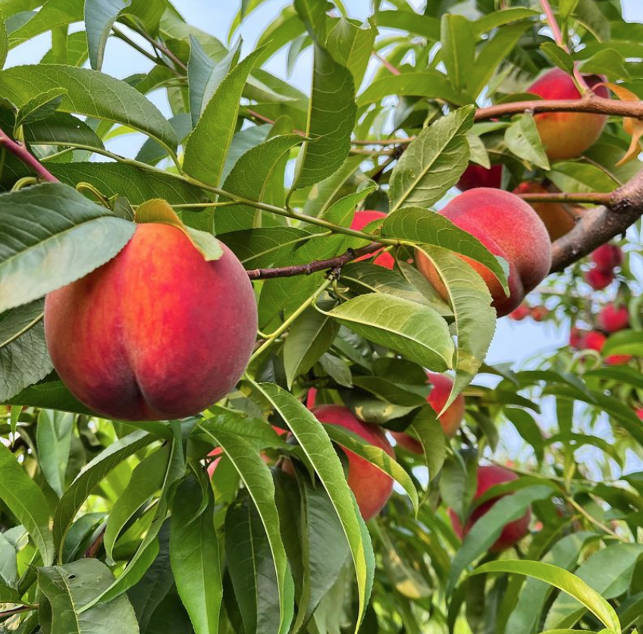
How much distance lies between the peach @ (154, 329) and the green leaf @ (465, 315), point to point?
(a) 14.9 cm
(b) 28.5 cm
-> a
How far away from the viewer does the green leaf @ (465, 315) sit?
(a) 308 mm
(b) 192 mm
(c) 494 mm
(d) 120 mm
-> c
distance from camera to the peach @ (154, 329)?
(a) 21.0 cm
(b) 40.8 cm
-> b
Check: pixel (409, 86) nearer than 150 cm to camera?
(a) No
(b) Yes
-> b
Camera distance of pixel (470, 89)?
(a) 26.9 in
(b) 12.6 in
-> a
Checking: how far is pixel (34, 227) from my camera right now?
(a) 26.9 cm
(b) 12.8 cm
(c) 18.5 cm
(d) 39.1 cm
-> d
